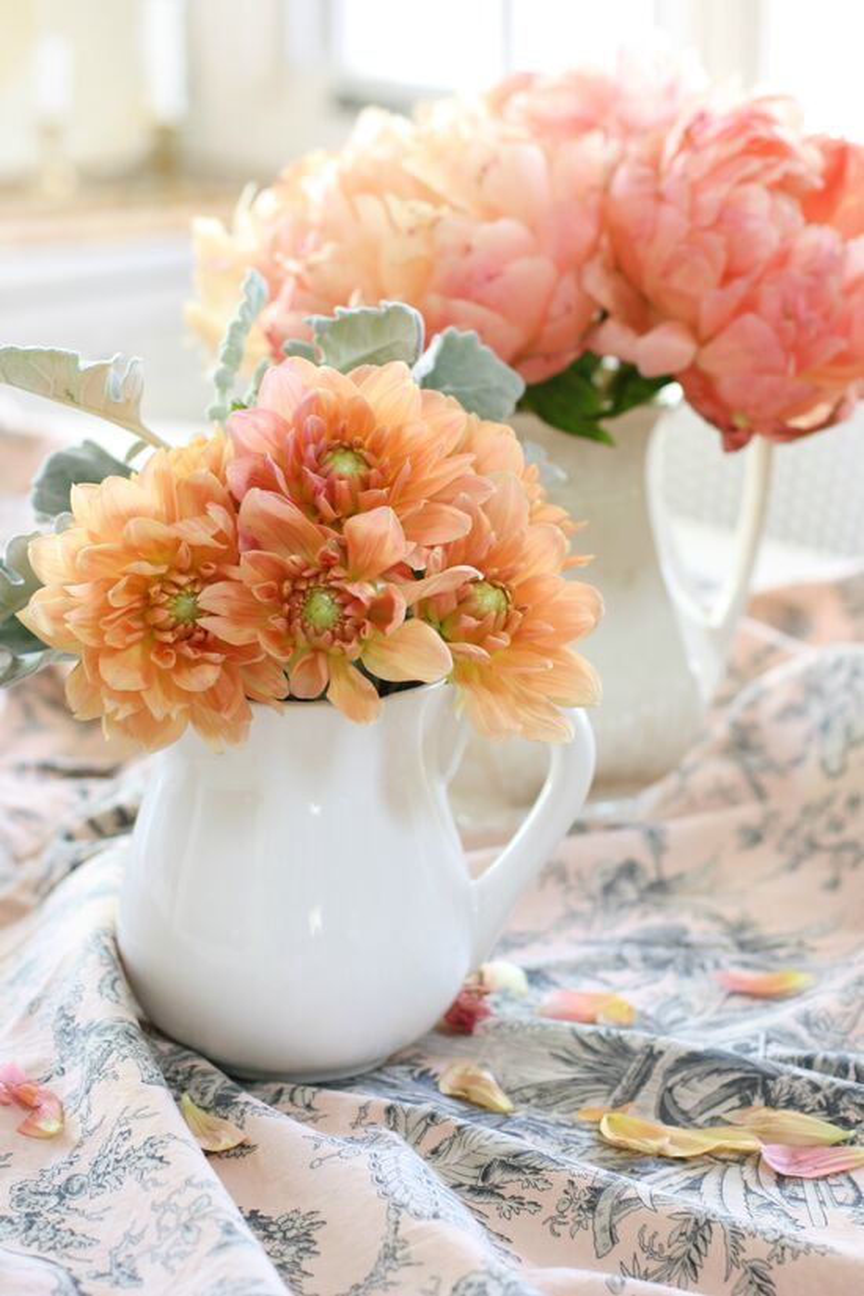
**What's the depth of the orange dahlia flower at (148, 602) in this frame in mm?**
833 mm.

**What is the distance between the camera and the fallen petal at (673, 1138) in mm?**
894 mm.

**What is the distance between the camera and the white ceramic pitcher at (321, 883) in mm?**
897 mm.

**How far into the scene is the pitcher handle at (534, 836), counting from the camera in mm?**
948 mm.

**Which has more distance from the camera: the coral peony at (428, 234) or point (80, 663)?**
The coral peony at (428, 234).

**In this picture, how far from the camera is point (303, 1064) in mm?**
911 mm.

**Depth reading at point (189, 940) in mm?**
904 mm.

